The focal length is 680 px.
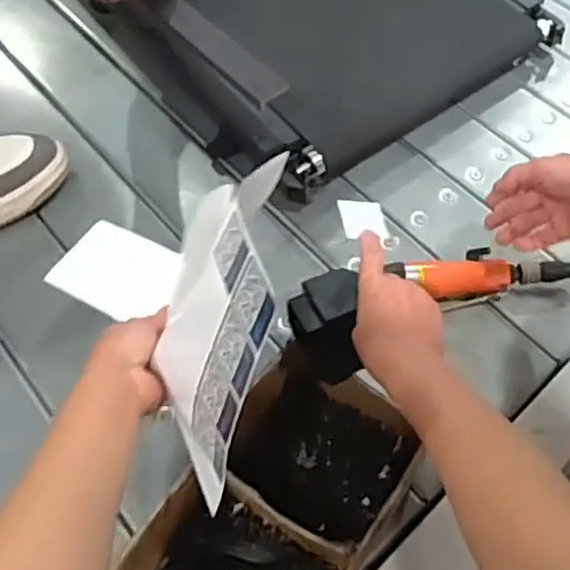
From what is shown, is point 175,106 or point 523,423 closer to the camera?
point 523,423

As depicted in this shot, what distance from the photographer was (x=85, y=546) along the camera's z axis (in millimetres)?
427

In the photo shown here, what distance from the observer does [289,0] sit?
105.2 cm

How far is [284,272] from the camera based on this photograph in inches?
31.02

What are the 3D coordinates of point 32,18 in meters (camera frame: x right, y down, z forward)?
(-0.381, -0.412, 1.077)

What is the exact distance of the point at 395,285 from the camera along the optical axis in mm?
536

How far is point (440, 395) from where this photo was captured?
449 mm

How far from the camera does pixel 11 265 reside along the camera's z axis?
0.819m

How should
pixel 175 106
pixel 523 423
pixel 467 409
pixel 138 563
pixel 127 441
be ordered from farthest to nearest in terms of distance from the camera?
pixel 175 106 → pixel 523 423 → pixel 138 563 → pixel 127 441 → pixel 467 409

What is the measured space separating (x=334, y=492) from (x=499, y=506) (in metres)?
0.264

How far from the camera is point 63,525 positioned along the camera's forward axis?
423 millimetres

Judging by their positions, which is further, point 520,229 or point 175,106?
point 175,106

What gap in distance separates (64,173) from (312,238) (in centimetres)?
30.6

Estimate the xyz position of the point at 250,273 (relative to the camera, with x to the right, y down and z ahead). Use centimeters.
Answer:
(-1.8, -0.9, 41.5)

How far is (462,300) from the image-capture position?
72.2 centimetres

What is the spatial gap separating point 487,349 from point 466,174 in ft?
0.813

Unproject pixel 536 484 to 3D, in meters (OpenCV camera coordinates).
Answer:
(0.138, 0.108, 0.371)

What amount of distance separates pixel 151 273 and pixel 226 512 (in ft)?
0.715

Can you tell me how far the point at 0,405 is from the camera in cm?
76.0

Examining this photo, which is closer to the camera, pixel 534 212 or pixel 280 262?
pixel 534 212

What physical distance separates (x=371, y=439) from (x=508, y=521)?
11.07 inches

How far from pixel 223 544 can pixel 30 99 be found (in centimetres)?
70.4

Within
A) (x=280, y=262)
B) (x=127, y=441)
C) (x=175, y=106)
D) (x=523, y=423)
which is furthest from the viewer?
(x=175, y=106)
